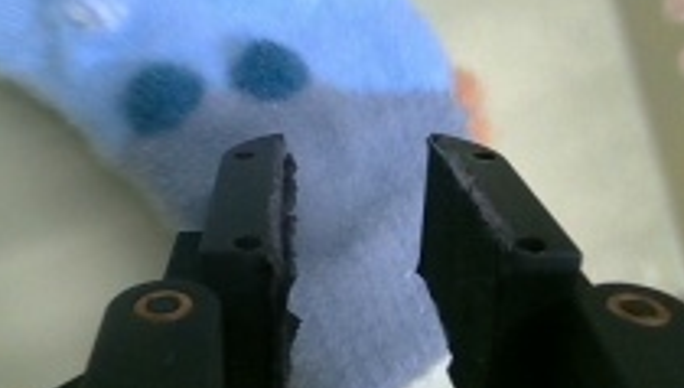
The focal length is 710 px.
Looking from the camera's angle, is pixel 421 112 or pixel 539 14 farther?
pixel 539 14

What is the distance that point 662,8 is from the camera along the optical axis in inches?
7.28

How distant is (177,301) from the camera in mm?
70

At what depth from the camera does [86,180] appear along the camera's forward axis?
14.5cm

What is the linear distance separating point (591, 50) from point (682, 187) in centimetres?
4.4

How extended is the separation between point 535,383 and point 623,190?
0.437ft

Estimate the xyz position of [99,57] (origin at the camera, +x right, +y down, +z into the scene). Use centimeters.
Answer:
(-4.3, -2.4, 12.2)

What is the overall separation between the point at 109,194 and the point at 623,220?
136mm

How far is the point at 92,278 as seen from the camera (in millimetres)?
146

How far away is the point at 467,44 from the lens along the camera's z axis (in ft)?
0.59

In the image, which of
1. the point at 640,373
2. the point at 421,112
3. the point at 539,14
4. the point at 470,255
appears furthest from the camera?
the point at 539,14

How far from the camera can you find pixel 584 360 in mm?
70

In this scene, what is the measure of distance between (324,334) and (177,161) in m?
0.04

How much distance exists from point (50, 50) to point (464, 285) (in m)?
0.08

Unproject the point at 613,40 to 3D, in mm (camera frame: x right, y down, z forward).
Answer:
(75, -43, 198)

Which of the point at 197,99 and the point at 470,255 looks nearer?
the point at 470,255

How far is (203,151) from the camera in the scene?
123mm

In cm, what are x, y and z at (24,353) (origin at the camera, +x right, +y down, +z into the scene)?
(-6.4, 3.2, 14.0)

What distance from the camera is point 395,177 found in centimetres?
13.7

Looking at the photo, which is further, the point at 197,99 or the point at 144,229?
the point at 144,229

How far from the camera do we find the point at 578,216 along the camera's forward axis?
0.633 feet

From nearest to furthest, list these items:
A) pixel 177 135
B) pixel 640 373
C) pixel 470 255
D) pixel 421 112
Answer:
pixel 640 373 → pixel 470 255 → pixel 177 135 → pixel 421 112
